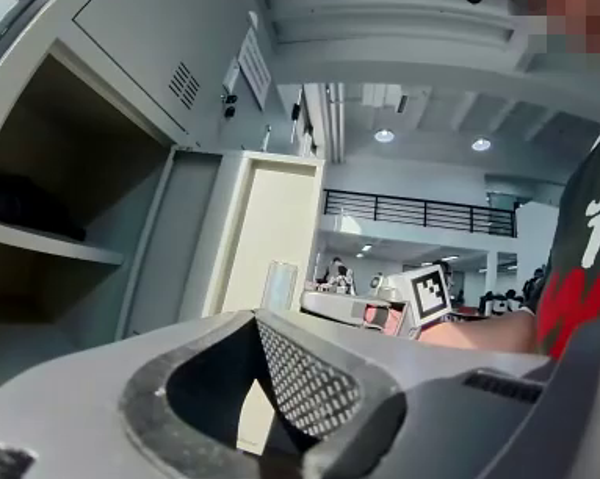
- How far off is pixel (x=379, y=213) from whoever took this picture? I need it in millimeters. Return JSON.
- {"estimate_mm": 6862}
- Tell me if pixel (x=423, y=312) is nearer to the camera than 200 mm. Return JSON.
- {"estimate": false}
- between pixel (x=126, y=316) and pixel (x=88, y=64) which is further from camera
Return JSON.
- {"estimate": "pixel (x=126, y=316)"}
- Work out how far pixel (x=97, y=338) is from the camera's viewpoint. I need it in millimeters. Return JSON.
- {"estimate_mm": 324}
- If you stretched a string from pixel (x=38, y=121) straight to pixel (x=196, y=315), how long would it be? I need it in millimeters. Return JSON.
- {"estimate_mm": 521}
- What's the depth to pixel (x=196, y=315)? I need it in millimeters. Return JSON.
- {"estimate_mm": 309}
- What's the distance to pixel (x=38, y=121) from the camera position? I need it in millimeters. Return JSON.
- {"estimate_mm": 263}
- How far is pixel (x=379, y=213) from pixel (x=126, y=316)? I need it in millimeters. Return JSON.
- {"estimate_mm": 7095}
